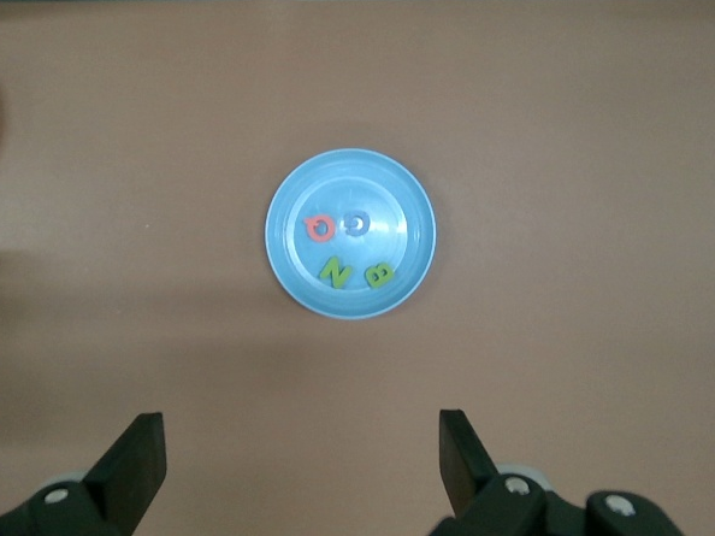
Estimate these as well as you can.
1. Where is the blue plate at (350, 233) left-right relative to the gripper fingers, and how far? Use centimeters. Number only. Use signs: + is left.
-3.6
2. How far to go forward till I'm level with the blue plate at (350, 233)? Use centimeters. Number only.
40.0
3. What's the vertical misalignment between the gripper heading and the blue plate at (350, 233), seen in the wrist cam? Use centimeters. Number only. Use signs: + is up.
3.3
